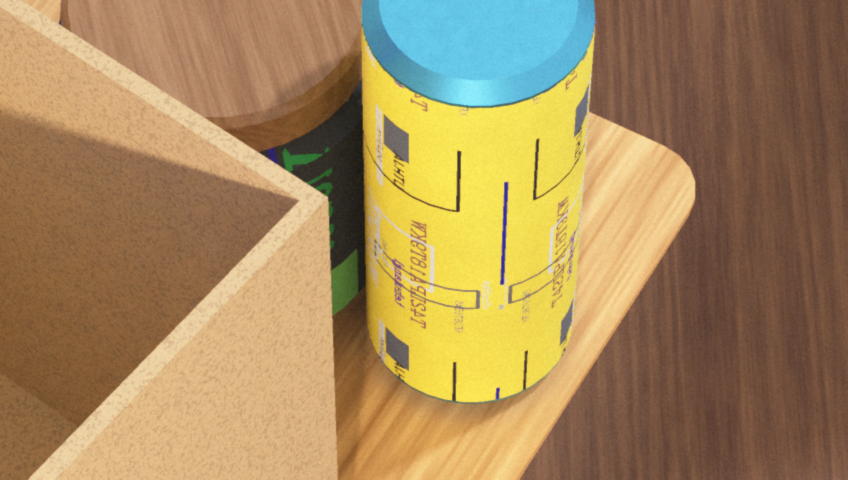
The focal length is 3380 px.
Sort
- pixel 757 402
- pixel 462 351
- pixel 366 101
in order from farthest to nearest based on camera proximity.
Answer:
pixel 757 402 > pixel 462 351 > pixel 366 101

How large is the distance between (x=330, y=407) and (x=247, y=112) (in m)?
0.08

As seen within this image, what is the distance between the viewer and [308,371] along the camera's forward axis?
2.392ft

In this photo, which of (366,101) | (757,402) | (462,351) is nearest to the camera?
(366,101)

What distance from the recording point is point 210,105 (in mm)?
790

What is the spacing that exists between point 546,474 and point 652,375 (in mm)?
82

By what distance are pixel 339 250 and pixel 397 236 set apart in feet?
0.14

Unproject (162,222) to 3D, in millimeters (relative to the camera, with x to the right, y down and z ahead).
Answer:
(-57, -4, 736)

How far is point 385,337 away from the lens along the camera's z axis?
2.784 ft

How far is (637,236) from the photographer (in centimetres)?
88.8

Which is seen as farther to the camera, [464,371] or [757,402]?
[757,402]

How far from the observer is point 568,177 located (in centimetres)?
79.2

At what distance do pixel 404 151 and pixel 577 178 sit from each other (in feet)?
0.16

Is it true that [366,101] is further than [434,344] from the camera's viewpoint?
No

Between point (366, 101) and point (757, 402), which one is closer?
point (366, 101)

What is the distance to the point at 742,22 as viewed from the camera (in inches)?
73.88

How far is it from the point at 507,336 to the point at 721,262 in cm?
96.5

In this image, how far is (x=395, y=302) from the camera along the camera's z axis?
2.722 feet

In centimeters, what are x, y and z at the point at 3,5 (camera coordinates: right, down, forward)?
(-8.9, -5.0, 71.5)

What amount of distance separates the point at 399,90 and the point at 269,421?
83 millimetres

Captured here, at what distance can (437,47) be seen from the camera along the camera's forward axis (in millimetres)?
754

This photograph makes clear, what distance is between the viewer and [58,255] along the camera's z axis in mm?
785

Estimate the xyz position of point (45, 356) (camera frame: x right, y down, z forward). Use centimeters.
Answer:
(-9.3, 2.9, 83.3)
